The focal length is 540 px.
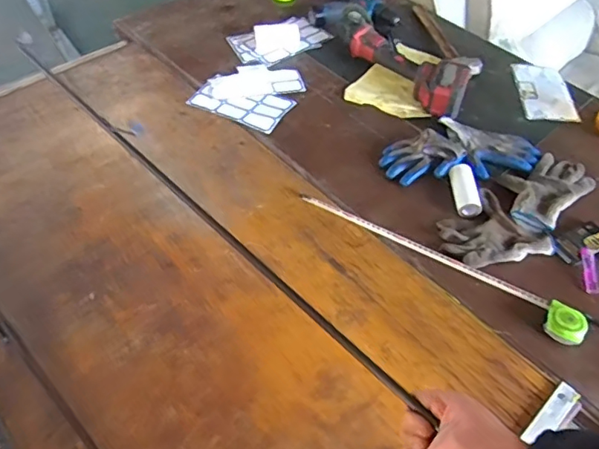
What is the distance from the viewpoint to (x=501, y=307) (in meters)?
0.836

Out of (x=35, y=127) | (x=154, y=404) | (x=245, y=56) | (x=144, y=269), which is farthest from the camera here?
(x=245, y=56)

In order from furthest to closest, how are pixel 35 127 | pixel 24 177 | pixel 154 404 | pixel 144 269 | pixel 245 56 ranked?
1. pixel 245 56
2. pixel 35 127
3. pixel 24 177
4. pixel 144 269
5. pixel 154 404

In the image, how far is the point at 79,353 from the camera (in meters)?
0.796

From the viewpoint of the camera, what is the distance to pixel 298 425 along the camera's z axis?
0.740 m

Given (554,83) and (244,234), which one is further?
(554,83)

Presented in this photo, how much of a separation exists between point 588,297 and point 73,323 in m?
0.796

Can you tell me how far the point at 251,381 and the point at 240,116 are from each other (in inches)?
22.31

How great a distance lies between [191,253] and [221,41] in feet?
2.101

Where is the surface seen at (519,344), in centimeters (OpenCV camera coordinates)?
(33.2, 18.2, 80.1)

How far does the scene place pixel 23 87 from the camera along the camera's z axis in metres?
1.200

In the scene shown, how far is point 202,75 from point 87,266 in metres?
0.523

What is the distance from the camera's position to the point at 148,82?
1197 mm

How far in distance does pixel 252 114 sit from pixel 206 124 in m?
0.095

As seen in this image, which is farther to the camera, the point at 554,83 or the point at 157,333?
the point at 554,83

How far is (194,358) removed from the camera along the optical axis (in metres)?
0.796

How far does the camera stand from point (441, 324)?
81.9 centimetres

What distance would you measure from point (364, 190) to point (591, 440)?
581mm

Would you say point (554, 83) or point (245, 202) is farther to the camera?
point (554, 83)

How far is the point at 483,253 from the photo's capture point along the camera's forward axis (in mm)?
880

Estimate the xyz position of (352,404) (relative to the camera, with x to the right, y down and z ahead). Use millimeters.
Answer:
(75, 249, 758)

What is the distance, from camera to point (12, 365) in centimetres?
77.0

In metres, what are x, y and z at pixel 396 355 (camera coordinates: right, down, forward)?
(0.144, 0.192, 0.794)
